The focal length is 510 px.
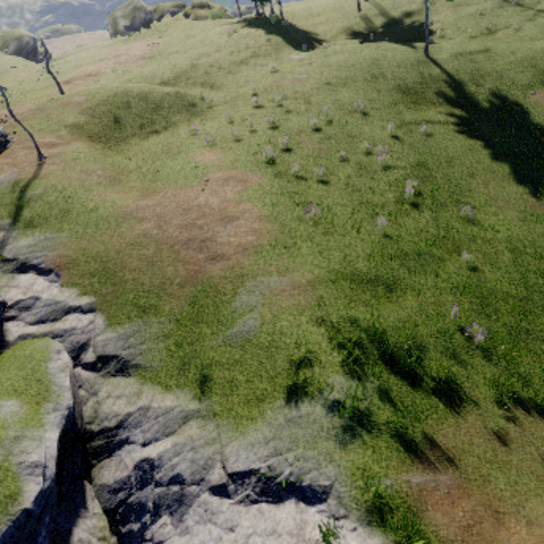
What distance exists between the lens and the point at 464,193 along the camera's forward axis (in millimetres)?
23747

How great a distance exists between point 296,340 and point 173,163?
1543 cm

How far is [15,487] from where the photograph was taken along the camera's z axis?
12292mm

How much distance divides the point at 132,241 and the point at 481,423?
1439cm

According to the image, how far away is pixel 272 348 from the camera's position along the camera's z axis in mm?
15109

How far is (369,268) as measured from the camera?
18.2m

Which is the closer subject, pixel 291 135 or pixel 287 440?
pixel 287 440

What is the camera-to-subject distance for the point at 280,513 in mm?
11602

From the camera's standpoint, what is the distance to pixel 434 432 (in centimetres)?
1330

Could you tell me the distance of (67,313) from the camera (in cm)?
1925

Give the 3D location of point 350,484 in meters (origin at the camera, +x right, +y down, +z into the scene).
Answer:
(1.71, 4.49, 11.46)

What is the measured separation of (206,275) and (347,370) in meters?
6.73

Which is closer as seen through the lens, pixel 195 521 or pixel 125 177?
pixel 195 521

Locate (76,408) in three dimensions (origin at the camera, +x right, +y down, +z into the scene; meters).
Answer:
(-5.97, 4.08, 16.55)

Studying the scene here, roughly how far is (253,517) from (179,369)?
567cm

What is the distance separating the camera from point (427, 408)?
13920 millimetres

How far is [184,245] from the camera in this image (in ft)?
65.8

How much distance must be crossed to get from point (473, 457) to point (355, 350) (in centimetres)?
384

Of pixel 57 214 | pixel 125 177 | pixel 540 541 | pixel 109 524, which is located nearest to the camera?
pixel 540 541

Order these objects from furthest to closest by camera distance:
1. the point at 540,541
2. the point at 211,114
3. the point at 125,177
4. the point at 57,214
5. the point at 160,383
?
the point at 211,114
the point at 125,177
the point at 57,214
the point at 160,383
the point at 540,541

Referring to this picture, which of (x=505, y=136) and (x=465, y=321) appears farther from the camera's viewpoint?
(x=505, y=136)

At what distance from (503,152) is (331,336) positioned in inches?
690

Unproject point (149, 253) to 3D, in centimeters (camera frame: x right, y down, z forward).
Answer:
(-481, -83, 2030)
